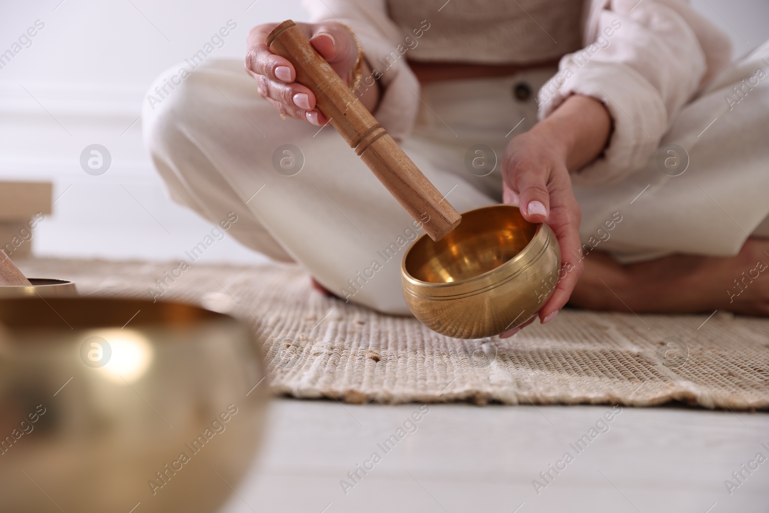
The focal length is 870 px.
Question: Width across the golden singing bowl near column 482, row 274, please.
Answer: 109 mm.

Question: What would the wooden mallet near column 365, row 132 measure tip to tip?
Answer: 179 mm.

Question: Can you estimate how far the wooden mallet near column 365, row 132 is from the golden singing bowl near column 482, row 274?
Answer: 121 mm.

Question: What's the depth of the golden singing bowl near column 482, row 274 in this frame?
Answer: 573 mm.

Question: In this picture, how far from the camera is the wooden mallet near column 365, row 132?
Answer: 576 mm.

